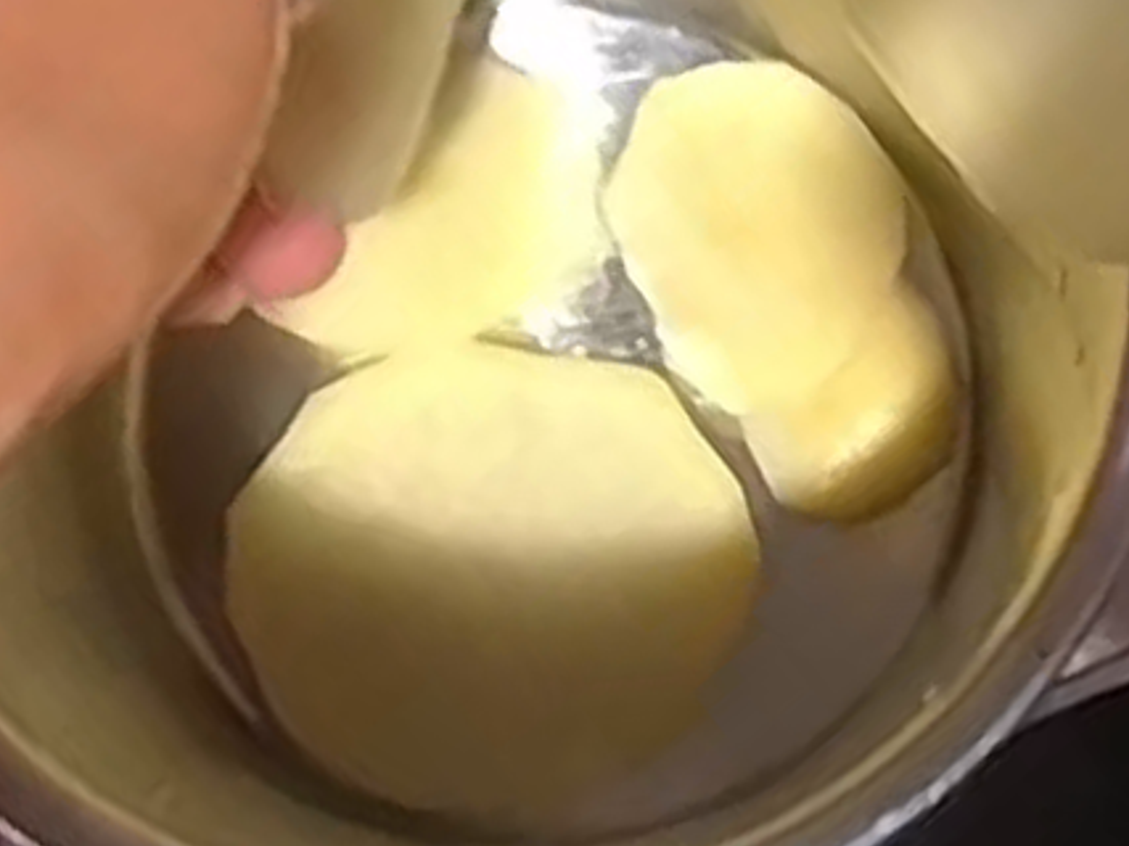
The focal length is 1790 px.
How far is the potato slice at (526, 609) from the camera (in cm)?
28.6
